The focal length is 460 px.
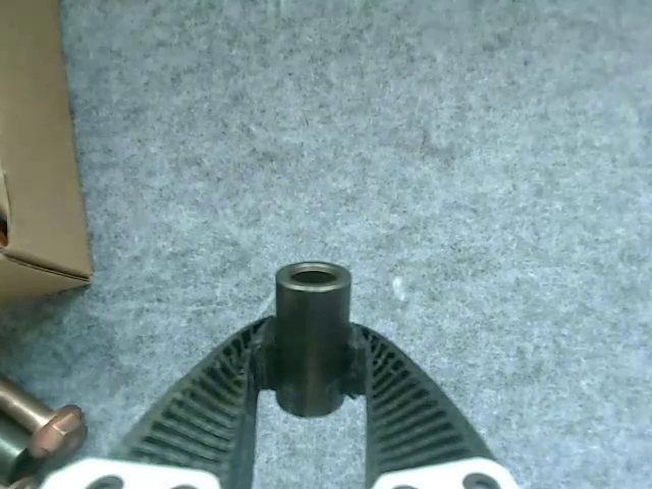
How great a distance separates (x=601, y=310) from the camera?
0.18 meters

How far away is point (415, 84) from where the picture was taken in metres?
0.20

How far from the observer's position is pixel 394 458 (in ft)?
0.27

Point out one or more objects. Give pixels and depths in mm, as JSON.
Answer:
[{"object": "dark sleeve", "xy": [313, 307], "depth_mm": 104}, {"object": "box", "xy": [36, 153], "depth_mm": 171}]

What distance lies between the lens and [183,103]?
20.8 centimetres

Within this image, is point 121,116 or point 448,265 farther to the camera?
point 121,116

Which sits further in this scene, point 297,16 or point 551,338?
point 297,16

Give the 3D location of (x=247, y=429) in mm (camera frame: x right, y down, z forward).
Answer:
(-18, 36, 91)

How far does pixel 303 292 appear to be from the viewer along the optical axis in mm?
104

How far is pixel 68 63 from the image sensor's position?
0.22 m

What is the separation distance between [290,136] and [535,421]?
0.491ft

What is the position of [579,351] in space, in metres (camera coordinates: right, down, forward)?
(0.091, 0.041, 0.175)

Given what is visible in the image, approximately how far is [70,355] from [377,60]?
0.589ft

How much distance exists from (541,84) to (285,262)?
0.14 meters

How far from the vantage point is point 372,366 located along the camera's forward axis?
0.11m

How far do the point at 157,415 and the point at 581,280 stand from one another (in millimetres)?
161

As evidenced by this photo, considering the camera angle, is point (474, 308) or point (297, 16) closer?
point (474, 308)

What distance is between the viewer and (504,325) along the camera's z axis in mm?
178
